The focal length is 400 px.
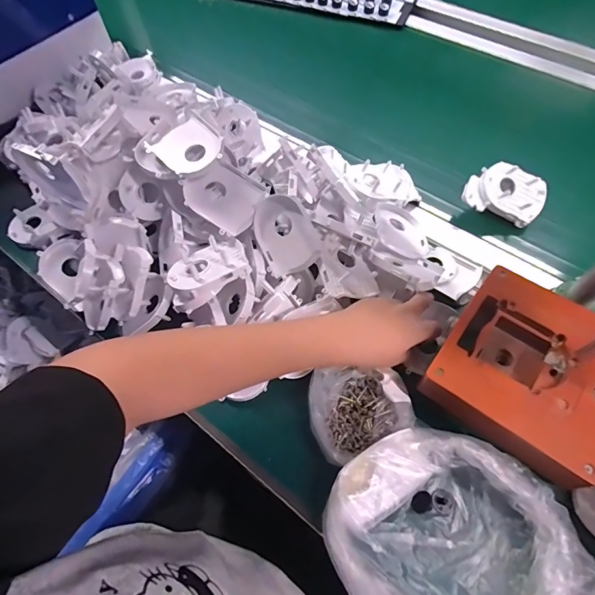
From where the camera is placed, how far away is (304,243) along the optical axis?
413 millimetres

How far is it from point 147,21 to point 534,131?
1229 millimetres

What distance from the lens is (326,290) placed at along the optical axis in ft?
1.347

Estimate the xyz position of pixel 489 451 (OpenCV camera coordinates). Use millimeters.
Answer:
(166, 134, 343)

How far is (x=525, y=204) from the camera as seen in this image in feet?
1.640

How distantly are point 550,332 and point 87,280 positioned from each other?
45.7 cm

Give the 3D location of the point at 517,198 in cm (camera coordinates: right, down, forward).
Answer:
(27.9, -12.6, 50.2)

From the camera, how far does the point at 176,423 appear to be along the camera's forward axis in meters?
0.558

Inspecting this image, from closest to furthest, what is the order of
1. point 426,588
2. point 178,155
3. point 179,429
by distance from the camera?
point 426,588
point 178,155
point 179,429

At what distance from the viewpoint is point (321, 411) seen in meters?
0.391

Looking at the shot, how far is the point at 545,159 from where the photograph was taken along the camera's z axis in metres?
1.206

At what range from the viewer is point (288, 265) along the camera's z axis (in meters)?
0.429

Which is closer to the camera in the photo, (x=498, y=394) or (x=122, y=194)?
(x=498, y=394)

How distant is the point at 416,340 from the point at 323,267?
119mm

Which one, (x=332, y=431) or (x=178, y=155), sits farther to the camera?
(x=178, y=155)

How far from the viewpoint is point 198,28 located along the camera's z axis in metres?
1.199

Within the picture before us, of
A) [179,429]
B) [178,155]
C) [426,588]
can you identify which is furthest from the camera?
[179,429]

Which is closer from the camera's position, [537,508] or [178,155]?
[537,508]

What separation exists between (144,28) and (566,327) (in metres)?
1.435

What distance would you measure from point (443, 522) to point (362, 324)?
0.192 meters

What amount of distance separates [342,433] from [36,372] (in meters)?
0.263

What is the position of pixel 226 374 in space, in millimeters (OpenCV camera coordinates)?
(-60, 65, 331)

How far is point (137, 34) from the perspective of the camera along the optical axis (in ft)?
4.075
